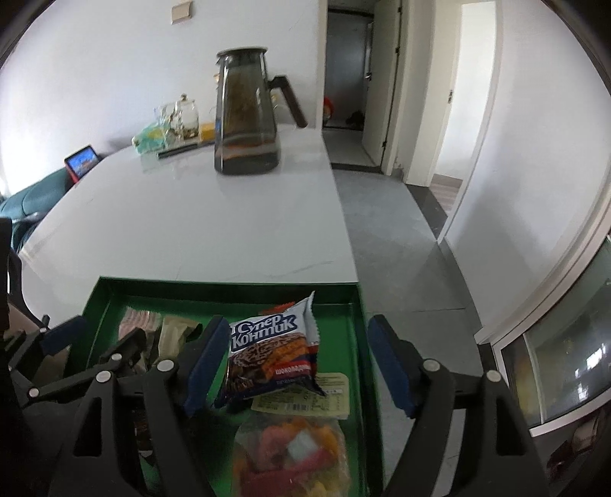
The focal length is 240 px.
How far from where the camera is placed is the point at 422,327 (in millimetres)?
1033

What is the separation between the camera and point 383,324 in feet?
0.334

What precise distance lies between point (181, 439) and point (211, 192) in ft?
1.318

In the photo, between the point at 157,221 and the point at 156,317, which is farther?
the point at 157,221

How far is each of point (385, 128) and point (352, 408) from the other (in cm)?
243.8

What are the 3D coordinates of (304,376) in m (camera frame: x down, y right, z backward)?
(0.078, 0.003, -0.138)

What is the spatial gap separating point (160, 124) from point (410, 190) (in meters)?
2.047

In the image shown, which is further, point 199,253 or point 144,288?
point 199,253

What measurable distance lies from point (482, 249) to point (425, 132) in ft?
4.079

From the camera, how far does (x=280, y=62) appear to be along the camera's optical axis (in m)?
0.589

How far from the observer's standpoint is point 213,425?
148mm

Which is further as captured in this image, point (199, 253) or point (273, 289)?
point (199, 253)

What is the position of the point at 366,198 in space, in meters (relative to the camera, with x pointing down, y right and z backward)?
(-0.458, 0.541, -1.815)

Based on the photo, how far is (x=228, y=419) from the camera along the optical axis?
153 millimetres

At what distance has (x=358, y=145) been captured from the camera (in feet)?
8.849

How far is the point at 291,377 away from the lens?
13.7cm

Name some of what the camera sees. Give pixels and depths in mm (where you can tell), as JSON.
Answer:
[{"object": "green tray", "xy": [359, 337], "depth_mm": 196}, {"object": "dark glass pitcher", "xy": [246, 115]}, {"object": "blue-white biscuit pack", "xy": [271, 352], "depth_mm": 149}]

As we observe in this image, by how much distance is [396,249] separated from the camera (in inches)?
55.87
